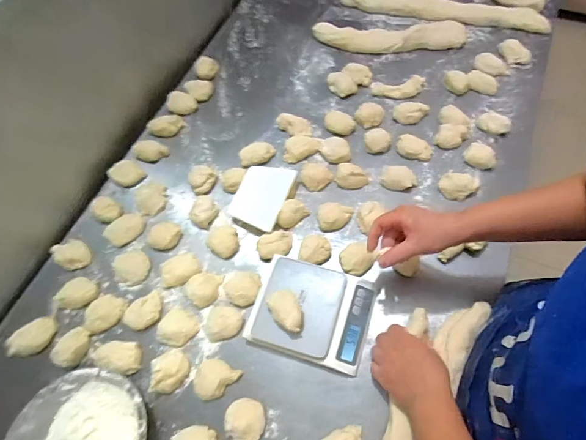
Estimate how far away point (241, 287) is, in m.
0.601
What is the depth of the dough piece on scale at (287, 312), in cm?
55.8
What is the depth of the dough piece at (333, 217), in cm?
66.3
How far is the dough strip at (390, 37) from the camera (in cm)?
85.3
